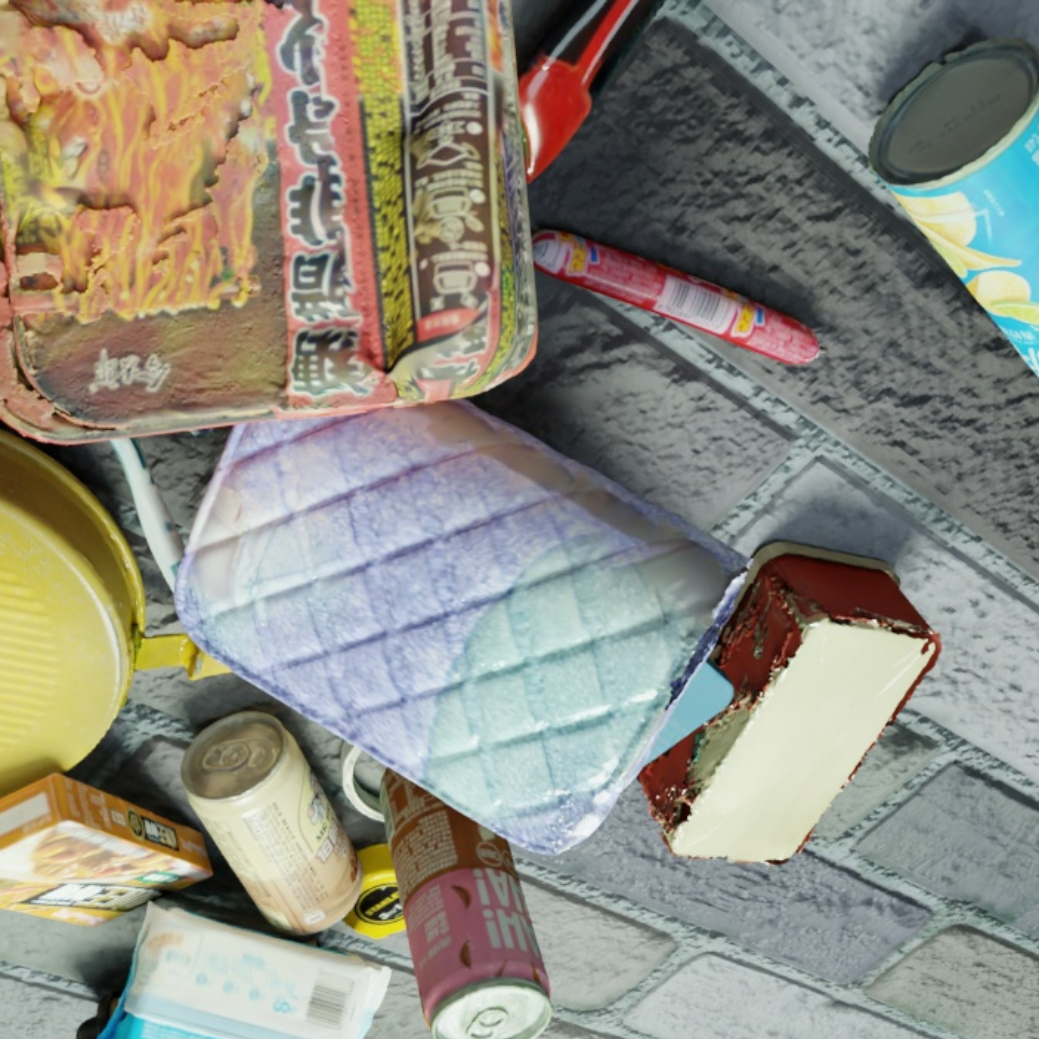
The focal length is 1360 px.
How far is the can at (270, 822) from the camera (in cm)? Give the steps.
Edges: (212, 723), (333, 923)
Physical size ~ 11.8 cm
Size in pixels = sqrt((333 - 212)**2 + (923 - 723)**2) = 234 px
Depth = focal length * physical size / size in pixels = 1360 * 11.8 / 234 = 68.6 cm
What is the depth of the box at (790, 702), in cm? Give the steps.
Edges: (868, 558), (710, 859)
Physical size ~ 17.2 cm
Size in pixels = sqrt((868 - 710)**2 + (859 - 558)**2) = 340 px
Depth = focal length * physical size / size in pixels = 1360 * 17.2 / 340 = 68.8 cm
